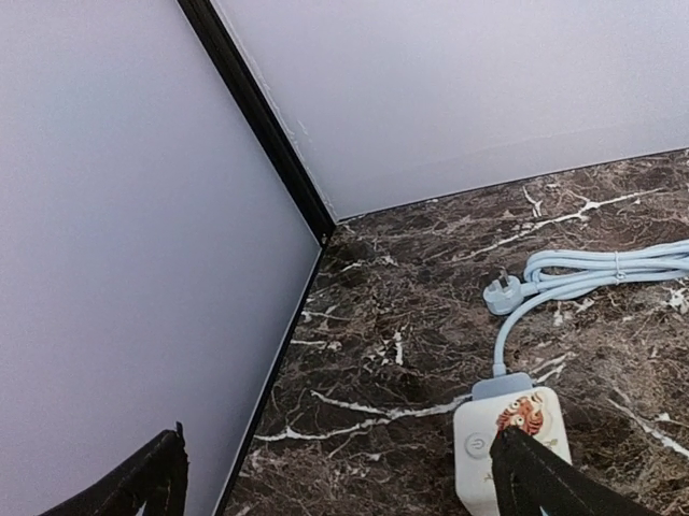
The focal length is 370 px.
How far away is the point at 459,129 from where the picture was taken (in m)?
0.458

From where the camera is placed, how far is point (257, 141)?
1.704ft

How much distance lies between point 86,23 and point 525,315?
1.706 ft

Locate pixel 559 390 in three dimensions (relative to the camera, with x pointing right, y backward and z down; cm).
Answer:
(16.7, -22.9, 9.8)

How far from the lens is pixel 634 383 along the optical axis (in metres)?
0.199

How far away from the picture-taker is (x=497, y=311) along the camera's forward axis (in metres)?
0.302

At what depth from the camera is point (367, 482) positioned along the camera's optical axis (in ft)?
0.804

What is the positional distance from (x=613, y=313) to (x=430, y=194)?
0.333 m

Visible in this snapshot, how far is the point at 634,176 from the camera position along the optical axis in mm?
346

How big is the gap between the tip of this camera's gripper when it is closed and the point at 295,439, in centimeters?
24.1

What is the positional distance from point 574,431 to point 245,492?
0.889 ft

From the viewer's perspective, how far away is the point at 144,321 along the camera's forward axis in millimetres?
304

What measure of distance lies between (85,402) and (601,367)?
0.403 m

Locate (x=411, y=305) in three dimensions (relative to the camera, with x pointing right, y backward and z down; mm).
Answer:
(78, -370, 48)

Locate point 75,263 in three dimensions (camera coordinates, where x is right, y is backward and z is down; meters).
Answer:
(-0.213, -0.252, 0.004)

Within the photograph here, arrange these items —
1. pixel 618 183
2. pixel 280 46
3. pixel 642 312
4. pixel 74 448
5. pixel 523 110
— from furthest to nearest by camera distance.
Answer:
pixel 280 46 > pixel 523 110 > pixel 618 183 > pixel 642 312 > pixel 74 448

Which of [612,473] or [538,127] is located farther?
[538,127]

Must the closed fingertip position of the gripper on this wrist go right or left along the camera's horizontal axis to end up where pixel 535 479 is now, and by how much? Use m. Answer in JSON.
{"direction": "right", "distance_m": 0.045}

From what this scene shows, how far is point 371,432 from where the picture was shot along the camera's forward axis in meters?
0.279

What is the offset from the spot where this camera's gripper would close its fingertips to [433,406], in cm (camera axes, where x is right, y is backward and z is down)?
(7.6, -18.1, 6.4)

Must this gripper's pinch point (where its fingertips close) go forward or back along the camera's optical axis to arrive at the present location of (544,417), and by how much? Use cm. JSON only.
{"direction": "forward", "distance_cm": 5.7}

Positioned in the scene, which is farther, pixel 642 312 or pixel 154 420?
pixel 154 420

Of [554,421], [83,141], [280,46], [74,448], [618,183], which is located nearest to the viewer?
[554,421]

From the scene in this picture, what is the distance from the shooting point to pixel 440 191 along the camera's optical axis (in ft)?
1.724

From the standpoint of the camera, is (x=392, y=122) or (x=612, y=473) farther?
(x=392, y=122)

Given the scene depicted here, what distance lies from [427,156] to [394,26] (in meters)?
0.187

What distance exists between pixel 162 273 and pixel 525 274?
34.0cm
